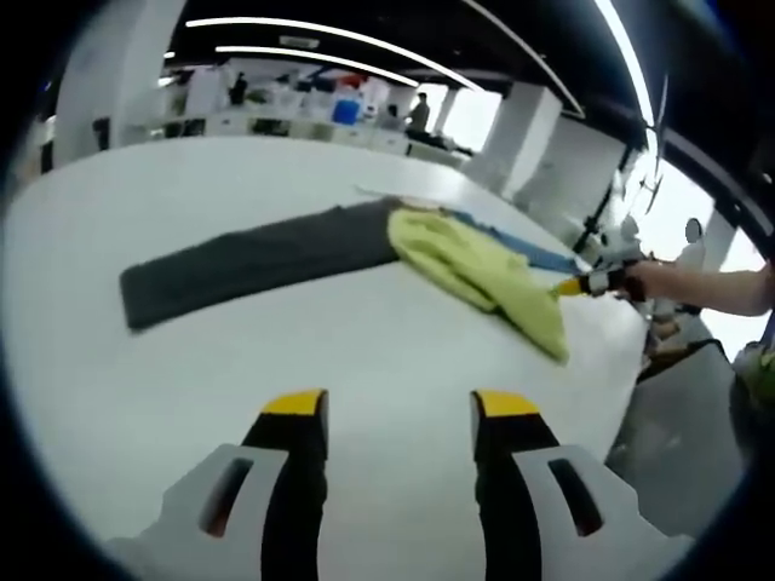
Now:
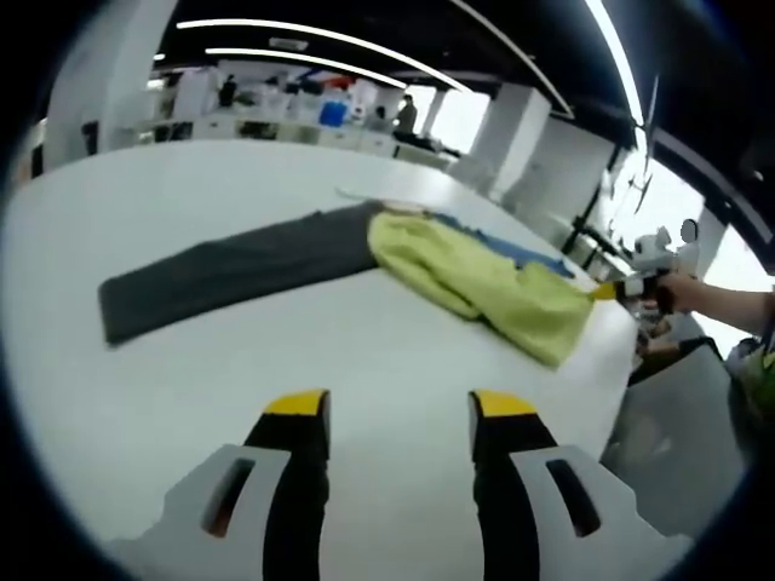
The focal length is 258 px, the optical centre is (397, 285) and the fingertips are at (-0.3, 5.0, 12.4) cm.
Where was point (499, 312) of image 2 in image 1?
[515, 306]
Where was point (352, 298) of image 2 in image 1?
[374, 289]
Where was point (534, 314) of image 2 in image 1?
[547, 309]
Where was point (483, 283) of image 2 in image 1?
[500, 278]
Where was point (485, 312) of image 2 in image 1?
[502, 305]
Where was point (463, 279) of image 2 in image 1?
[481, 273]
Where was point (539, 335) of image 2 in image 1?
[551, 330]
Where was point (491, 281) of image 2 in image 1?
[507, 276]
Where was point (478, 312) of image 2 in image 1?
[496, 305]
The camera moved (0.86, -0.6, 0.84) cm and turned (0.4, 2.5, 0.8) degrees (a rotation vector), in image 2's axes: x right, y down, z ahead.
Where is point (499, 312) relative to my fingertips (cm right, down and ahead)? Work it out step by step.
Match in image 1: (515, 306)
Lens distortion: small
Corrected for the turn = (515, 306) rotated by (-0.4, -2.5, -0.8) degrees = (502, 306)
Disparity in y = 306 - 312 = -6 px, too small to triangulate
Depth by eye ≈ 27.4 cm
Right of the camera ≈ 11.5 cm
Down from the camera ≈ 3.1 cm
From the fingertips = (right, down, depth) - fingertips = (11.5, 3.1, 27.4) - (-0.3, 5.0, 12.4) = (11.8, -1.9, 15.0) cm
Between the fingers? no
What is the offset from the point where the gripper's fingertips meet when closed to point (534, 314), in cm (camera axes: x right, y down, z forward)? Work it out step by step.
Match in image 1: (547, 309)
Lens distortion: too large to triangulate
Depth by eye ≈ 27.1 cm
Right of the camera ≈ 16.1 cm
Down from the camera ≈ 3.4 cm
From the fingertips = (right, down, depth) - fingertips = (16.1, 3.4, 27.1) - (-0.3, 5.0, 12.4) = (16.4, -1.6, 14.7) cm
Between the fingers? no
